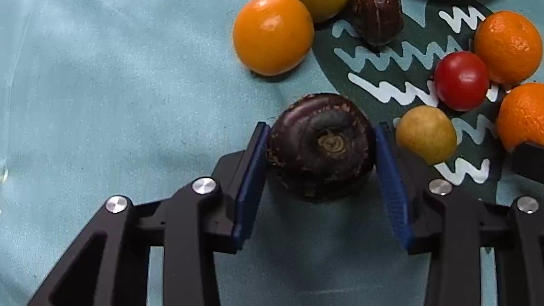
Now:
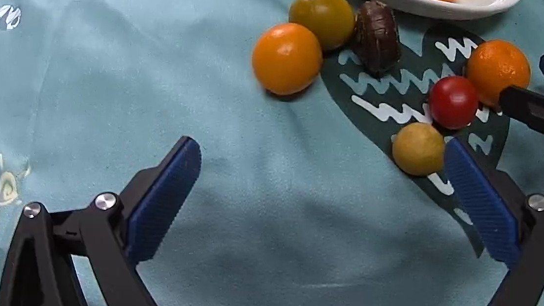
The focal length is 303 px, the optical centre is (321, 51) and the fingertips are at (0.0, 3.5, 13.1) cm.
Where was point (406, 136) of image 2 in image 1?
[411, 122]
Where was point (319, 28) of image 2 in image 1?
out of view
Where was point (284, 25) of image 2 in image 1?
out of view
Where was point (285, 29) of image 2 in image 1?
out of view
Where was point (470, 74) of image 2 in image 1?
[478, 48]
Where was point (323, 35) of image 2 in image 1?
[314, 4]
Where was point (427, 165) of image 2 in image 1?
[435, 155]
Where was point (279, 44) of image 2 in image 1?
[264, 17]
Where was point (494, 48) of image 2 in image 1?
[505, 20]
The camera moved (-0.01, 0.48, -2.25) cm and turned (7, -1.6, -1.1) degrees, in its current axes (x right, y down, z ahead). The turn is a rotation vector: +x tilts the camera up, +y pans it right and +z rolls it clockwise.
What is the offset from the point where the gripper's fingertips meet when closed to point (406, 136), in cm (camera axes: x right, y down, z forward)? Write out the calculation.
Same point in image 1: (411, 122)
Lens distortion: small
With the camera's turn undone = (411, 122) rotated by (-7, 1.6, 1.1) degrees = (422, 165)
Parallax in y = 165 − 136 = 29 px
Pixels from centre = 165 − 51 = 114 px
Depth = (focal length × move down − pixels from centre × move ahead) ÷ parallax = (303 × 0.48 − 114 × (-2.25)) ÷ 29 = (145.44 − (-256.5)) ÷ 29 = 401.94 ÷ 29 = 13.9 cm
Right of the camera ≈ 4.1 cm
Down from the camera ≈ 4.1 cm
From the fingertips = (right, down, depth) − fingertips = (4.1, 4.1, 13.9) − (0.0, 3.5, 13.1) = (4.1, 0.6, 0.8) cm
Between the fingers? maybe
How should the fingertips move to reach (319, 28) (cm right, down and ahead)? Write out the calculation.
Same point in image 1: out of view, so can't triangulate
Estimated depth ≈ 17.7 cm
Right of the camera = (x − centre x) × depth ÷ focal length = (319 − 321) × 17.7 ÷ 303 = -0.1 cm
Down from the camera = (y − centre y) × depth ÷ focal length = (28 − 51) × 17.7 ÷ 303 = -1.3 cm
From the fingertips = (right, down, depth) − fingertips = (-0.1, -1.3, 17.7) − (0.0, 3.5, 13.1) = (-0.1, -4.8, 4.6) cm
Between the fingers? no
